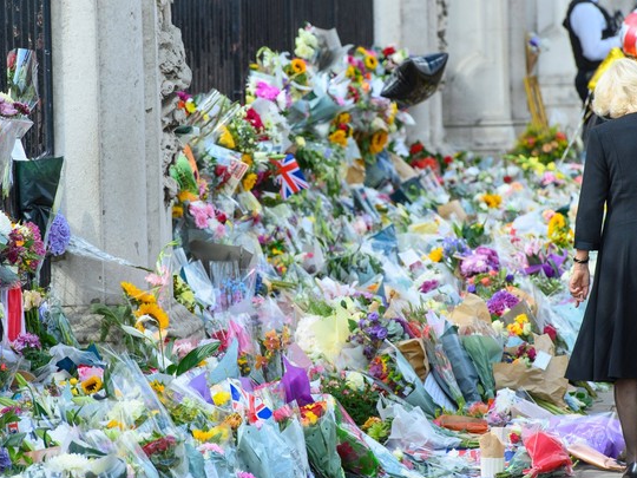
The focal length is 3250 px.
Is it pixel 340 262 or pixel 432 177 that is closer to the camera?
pixel 340 262

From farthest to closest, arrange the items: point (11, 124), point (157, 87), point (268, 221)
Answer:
point (268, 221) > point (157, 87) > point (11, 124)

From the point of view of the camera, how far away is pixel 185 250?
49.2 feet

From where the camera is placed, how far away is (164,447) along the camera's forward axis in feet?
32.8

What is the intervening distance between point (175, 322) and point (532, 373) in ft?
7.08

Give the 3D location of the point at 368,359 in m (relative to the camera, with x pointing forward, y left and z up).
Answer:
(13.75, -0.21, -0.51)

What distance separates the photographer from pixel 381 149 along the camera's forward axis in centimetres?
2148

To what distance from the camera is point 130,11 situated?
42.1 feet

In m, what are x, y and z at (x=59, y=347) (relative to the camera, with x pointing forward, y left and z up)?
(11.57, 0.92, -0.39)

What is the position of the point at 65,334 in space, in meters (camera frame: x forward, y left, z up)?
(11.80, 0.92, -0.35)

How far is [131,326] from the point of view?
1202 cm

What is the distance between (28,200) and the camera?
11693mm

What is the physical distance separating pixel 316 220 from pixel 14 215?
6339 millimetres

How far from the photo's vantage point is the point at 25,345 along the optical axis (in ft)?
36.6

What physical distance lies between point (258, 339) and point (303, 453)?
1817 millimetres

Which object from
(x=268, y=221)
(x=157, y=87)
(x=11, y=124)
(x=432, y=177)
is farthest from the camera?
(x=432, y=177)

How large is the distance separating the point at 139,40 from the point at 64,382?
7.85 ft

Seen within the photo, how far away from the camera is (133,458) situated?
31.8 feet

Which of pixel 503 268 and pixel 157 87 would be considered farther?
pixel 503 268

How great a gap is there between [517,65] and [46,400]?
1891 centimetres

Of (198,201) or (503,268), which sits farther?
(503,268)

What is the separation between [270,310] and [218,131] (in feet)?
9.27

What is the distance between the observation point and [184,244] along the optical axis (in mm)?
14962
